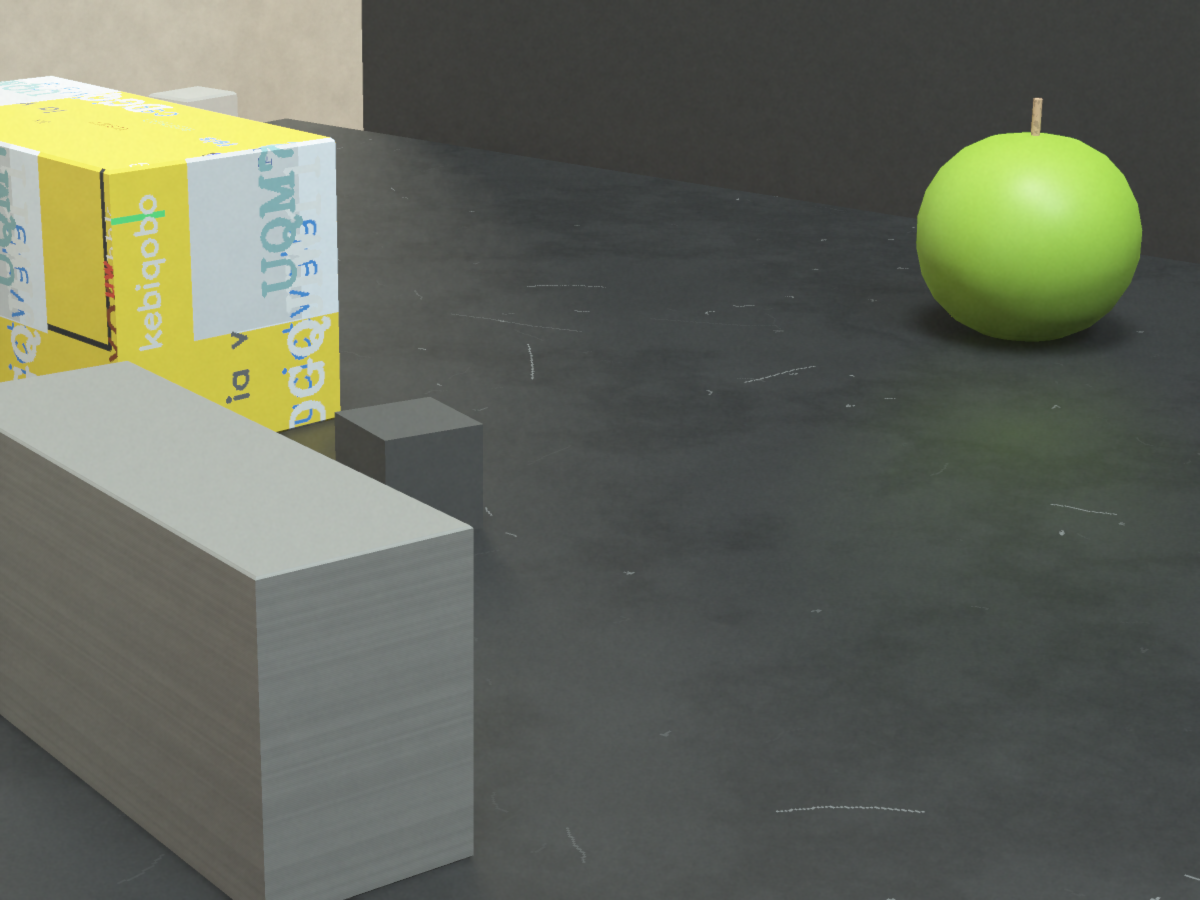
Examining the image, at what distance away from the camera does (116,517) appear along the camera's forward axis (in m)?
0.355

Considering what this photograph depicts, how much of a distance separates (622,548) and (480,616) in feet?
0.160

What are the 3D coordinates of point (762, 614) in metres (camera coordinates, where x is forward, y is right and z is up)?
(0.460, 0.032, -0.033)

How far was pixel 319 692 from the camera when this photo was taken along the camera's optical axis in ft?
1.098

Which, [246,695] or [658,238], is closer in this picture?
[246,695]

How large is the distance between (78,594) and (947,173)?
34.5 centimetres

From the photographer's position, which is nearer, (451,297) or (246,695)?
(246,695)

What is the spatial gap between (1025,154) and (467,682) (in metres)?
0.336

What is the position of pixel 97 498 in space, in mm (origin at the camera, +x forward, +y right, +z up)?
(359, -78, -8)

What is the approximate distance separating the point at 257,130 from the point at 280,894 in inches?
10.61

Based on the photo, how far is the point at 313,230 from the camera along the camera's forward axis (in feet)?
1.835

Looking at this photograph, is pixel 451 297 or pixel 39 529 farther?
pixel 451 297

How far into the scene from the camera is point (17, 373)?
1.841 ft

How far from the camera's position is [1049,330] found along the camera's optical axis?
25.35 inches

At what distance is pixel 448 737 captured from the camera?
35.2cm

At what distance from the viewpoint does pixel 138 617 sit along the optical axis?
35.5cm

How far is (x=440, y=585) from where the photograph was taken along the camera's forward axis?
0.343 m
